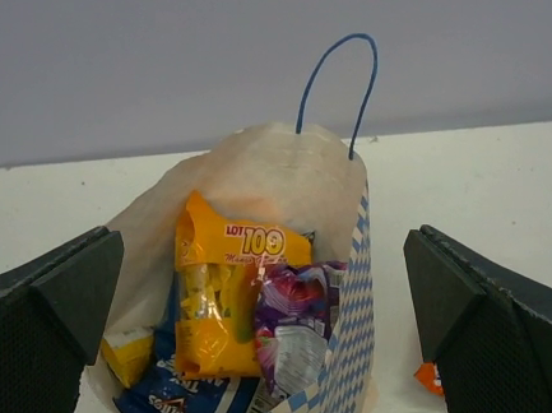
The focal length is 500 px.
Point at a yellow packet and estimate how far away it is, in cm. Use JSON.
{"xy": [222, 251], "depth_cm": 47.7}
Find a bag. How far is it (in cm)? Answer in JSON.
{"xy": [276, 172], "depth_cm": 54.8}
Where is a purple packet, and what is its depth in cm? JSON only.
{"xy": [298, 300], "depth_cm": 44.4}
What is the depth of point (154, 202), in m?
0.43
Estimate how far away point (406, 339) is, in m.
0.60
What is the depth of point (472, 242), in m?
0.69
